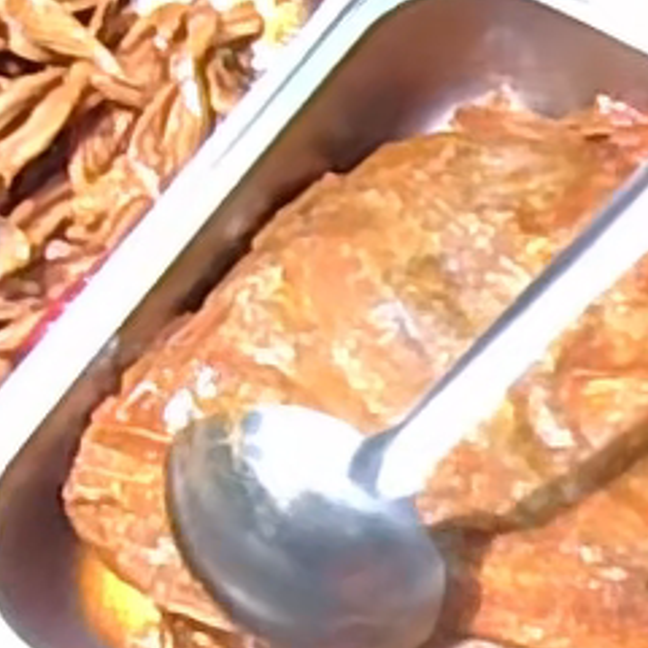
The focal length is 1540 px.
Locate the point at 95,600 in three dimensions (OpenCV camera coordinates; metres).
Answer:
(-0.081, 0.098, 0.562)

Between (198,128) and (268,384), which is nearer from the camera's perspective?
(268,384)

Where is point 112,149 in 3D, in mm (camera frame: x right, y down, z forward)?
(-86, -71, 630)

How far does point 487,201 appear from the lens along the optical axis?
57.1cm

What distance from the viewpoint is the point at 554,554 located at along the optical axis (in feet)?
1.594

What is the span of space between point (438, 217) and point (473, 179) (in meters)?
0.022

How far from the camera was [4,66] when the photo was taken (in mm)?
648

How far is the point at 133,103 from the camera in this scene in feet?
2.088

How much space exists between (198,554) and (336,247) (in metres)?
0.129

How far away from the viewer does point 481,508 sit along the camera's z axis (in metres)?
0.505

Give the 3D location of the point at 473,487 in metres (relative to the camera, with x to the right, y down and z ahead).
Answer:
(0.049, 0.054, 0.511)

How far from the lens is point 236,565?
1.578 feet

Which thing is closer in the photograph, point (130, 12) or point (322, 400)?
point (322, 400)

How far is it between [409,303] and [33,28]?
20.8 cm

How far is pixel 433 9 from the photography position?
603 mm

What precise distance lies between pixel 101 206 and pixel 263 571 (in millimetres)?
202

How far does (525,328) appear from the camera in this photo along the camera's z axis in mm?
441

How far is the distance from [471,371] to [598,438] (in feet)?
0.316

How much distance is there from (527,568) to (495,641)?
0.079 ft

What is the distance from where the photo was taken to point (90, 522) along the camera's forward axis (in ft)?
1.759
